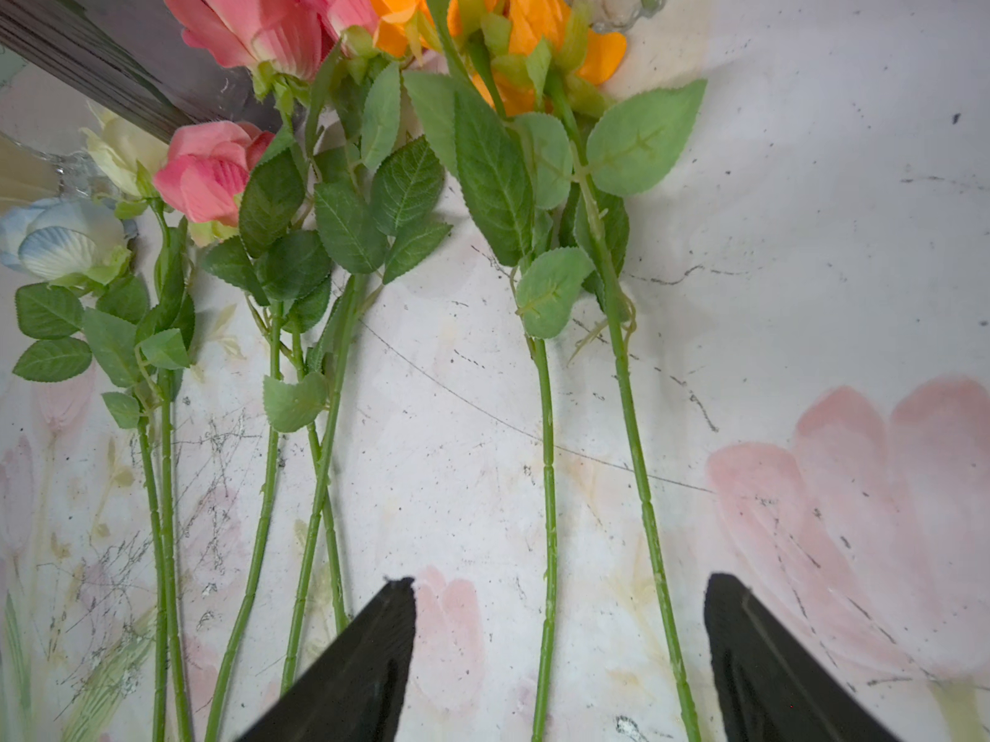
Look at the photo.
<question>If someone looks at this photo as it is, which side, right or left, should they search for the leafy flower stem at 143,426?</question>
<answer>left</answer>
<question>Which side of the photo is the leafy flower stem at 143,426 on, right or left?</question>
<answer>left</answer>
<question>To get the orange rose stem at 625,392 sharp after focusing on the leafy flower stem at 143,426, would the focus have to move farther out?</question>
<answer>no</answer>
